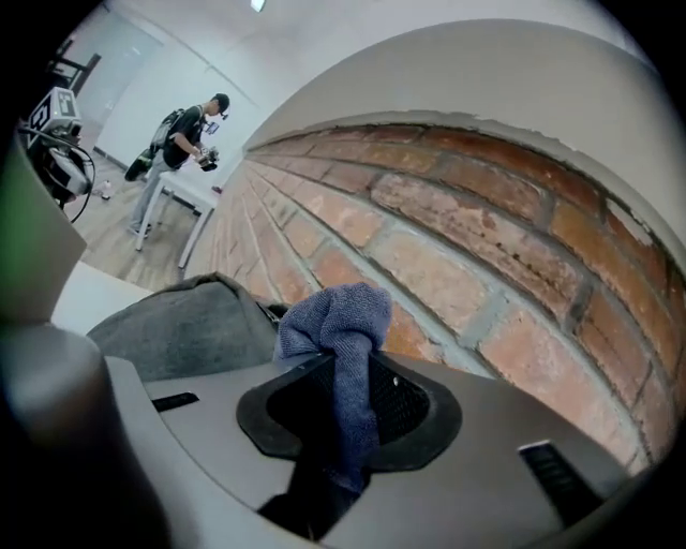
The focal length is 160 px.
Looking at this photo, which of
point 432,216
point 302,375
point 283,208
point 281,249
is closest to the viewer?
point 302,375

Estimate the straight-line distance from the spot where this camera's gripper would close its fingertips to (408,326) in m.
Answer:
0.057

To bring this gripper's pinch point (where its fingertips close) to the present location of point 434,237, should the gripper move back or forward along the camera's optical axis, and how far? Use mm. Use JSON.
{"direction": "forward", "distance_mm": 27}

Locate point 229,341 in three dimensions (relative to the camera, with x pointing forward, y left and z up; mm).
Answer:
(108, 97, -56)

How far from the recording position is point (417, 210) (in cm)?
15.1

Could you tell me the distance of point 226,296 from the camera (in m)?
0.138

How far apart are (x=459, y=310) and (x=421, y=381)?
0.227ft

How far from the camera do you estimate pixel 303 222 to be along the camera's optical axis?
249 millimetres

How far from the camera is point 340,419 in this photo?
8.4cm

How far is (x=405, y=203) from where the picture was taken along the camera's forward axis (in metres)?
0.161

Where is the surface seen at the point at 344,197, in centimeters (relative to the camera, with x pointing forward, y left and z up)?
(21.6, 0.7, 10.7)

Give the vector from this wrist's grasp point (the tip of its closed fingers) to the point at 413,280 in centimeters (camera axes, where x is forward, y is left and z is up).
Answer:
(2.5, -6.1, 4.7)

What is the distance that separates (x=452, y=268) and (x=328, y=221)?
0.164 meters

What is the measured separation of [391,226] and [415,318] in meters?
0.094

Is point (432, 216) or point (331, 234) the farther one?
point (331, 234)

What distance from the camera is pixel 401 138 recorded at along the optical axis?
20.1 centimetres

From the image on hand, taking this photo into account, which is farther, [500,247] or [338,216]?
[338,216]

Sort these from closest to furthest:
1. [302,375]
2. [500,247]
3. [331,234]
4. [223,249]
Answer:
[302,375] < [500,247] < [331,234] < [223,249]

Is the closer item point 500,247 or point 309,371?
point 309,371

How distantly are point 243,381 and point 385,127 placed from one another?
38.2 centimetres

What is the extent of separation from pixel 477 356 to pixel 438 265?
76 mm

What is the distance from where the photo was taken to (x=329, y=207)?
0.227 m

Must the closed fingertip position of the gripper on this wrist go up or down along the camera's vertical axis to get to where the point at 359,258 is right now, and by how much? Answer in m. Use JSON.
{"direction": "up", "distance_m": 0.068}

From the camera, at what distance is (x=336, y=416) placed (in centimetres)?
8.6

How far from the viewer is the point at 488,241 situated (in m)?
0.107

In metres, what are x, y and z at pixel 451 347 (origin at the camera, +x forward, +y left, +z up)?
(0.099, -0.073, -0.054)

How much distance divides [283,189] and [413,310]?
0.395 meters
